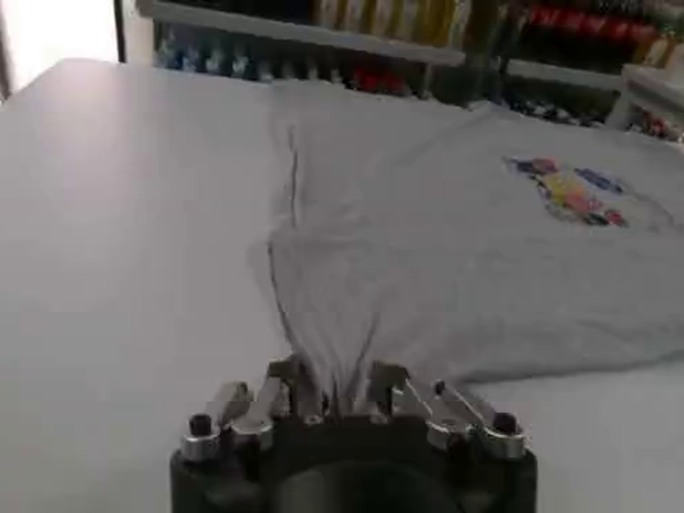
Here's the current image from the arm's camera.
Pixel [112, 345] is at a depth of 21 centimeters.
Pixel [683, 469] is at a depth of 23 centimeters.
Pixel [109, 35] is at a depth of 170 centimeters.
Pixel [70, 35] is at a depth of 168 centimeters.
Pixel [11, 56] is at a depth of 170 centimeters.
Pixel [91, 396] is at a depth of 19 centimeters.
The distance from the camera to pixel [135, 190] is 30 centimeters.
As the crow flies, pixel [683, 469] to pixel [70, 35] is 211 centimeters.
